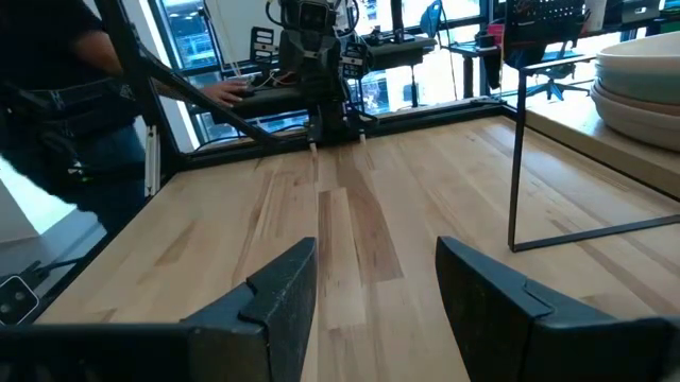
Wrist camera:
More than 100 cm between the camera and the spot at pixel (496,184)? Reply YES or NO.
NO

What's the range from the camera to the spot at pixel (328,173) (cm)? A rough figure will do. Number only.
62

Quick one: depth of the spot at pixel (559,179) (cm)? A rough figure will do. Number only.
47

